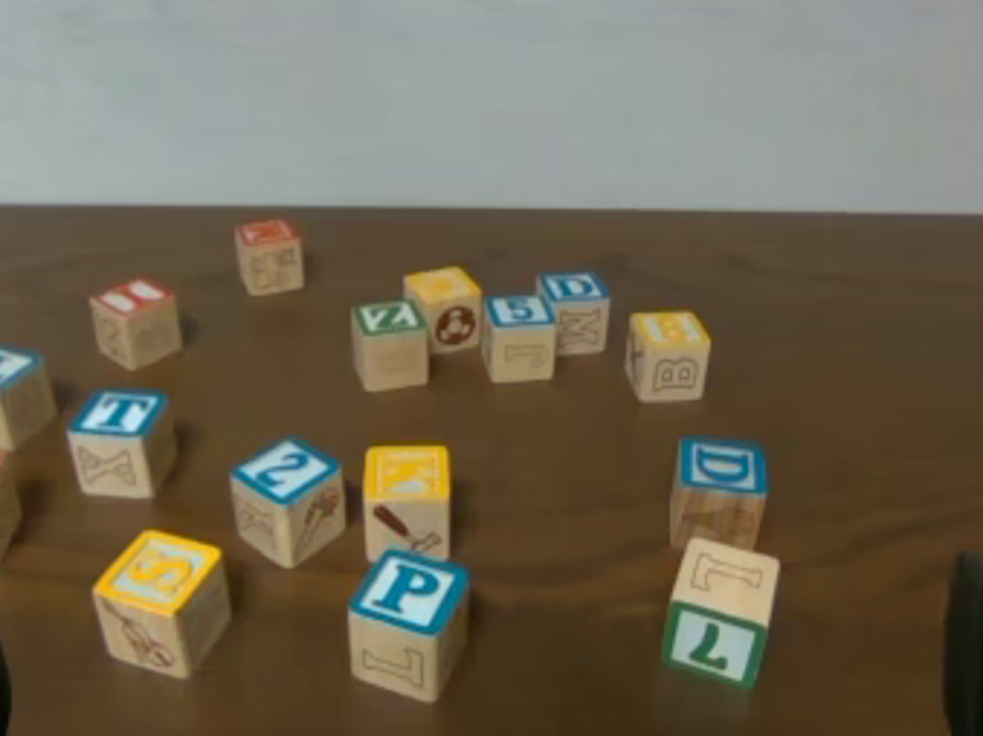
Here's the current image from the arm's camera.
If I drag the yellow-faced cube located at [665, 352] straight toward the patterned cube located at [285, 485], which way does it move in the image, right or left? Return JSON. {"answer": "left"}
If something were placed exactly halfway between the patterned cube located at [285, 485] and the yellow-faced cube located at [665, 352], would it appear to the left of the patterned cube located at [285, 485]? Return JSON. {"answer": "no"}
